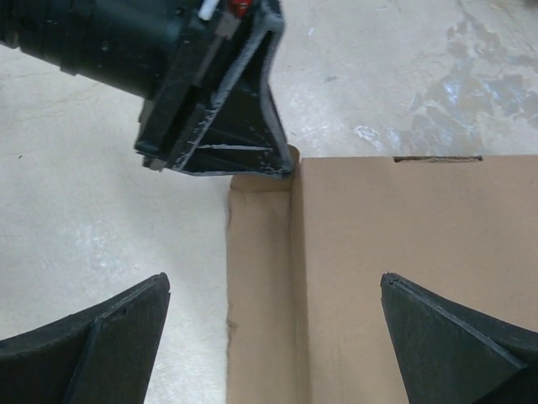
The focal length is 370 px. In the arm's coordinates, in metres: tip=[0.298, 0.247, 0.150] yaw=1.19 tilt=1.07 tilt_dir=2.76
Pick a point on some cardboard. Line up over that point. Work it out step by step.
Cardboard: at (465, 223)
Going straight down, the gripper lands at: (277, 286)
Error right in the picture: about 0.118 m
Error up in the picture: about 0.036 m
Picture right, in the arm's axes = (cos(yaw), sin(yaw)) = (cos(1.19), sin(1.19)) = (0.372, 0.928)
Picture up, in the arm's axes = (-sin(yaw), cos(yaw)) = (-0.928, 0.372)
Move = error right * picture right + error up * picture up = 0.118 * (0.372, 0.928) + 0.036 * (-0.928, 0.372) = (0.010, 0.123) m
Goal = tip + move = (0.298, 0.247) + (0.010, 0.123) = (0.308, 0.370) m
Length of the move = sqrt(0.010^2 + 0.123^2) = 0.123 m
Lined up before moving (within 0.02 m)? 0.123 >= 0.02, so no
